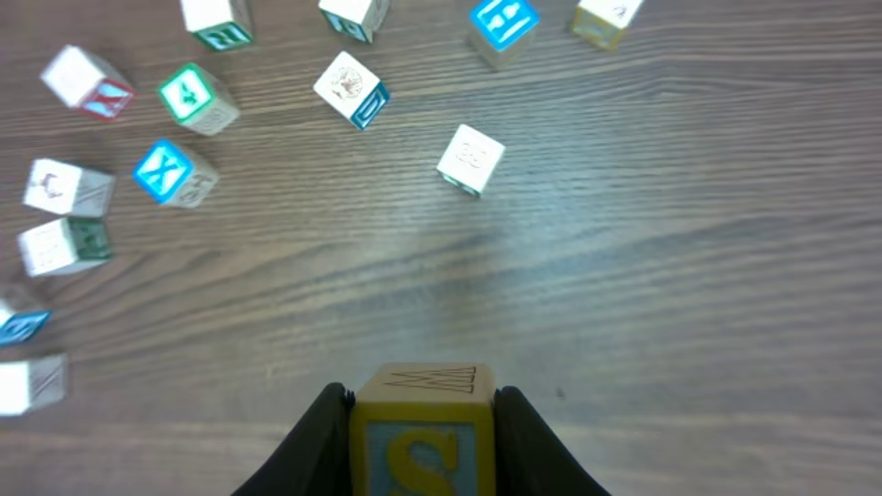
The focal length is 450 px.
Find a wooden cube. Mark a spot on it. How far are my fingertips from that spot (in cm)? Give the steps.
Where the fingertips would meet: pixel (436, 410), depth ~ 9.5 cm
Wooden cube: pixel (421, 419), depth ~ 8.2 cm
Forward = object depth - fingertip depth = 8.2 - 9.5 = -1.3 cm
Right of the fingertips ~ -0.3 cm
Down from the fingertips ~ -0.3 cm
Straight-line distance = sqrt(forward**2 + right**2 + down**2) = sqrt((-1.3)**2 + (-0.3)**2 + (-0.3)**2) = 1.4 cm
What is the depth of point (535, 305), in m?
0.29
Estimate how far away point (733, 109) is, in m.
0.28
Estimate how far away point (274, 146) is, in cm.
30.6
